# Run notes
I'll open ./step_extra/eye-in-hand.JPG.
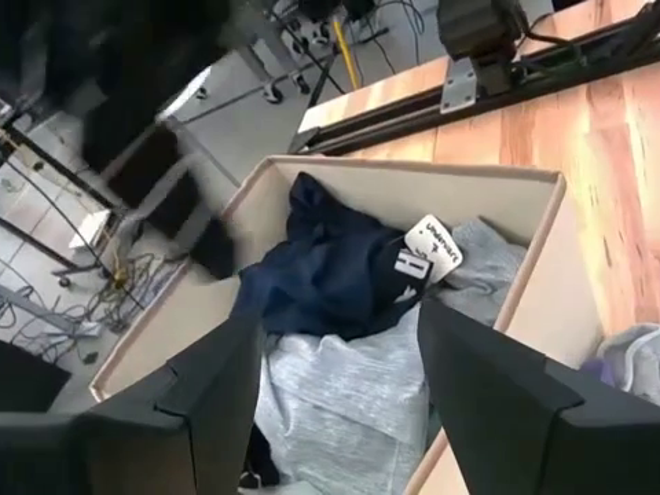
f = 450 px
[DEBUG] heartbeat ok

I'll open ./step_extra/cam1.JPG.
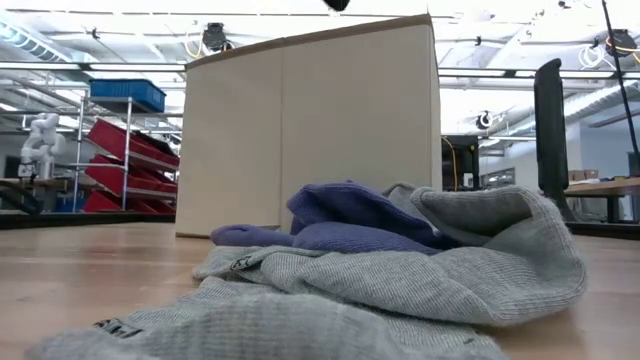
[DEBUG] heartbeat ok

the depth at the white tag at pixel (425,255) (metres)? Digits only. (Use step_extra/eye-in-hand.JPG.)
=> 0.369
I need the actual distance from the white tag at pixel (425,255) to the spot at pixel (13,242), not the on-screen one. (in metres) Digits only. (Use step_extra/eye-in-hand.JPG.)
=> 3.351
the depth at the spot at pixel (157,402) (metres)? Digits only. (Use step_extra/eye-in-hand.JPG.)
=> 0.060
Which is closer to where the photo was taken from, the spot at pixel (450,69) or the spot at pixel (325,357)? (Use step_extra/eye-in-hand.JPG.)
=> spot at pixel (325,357)
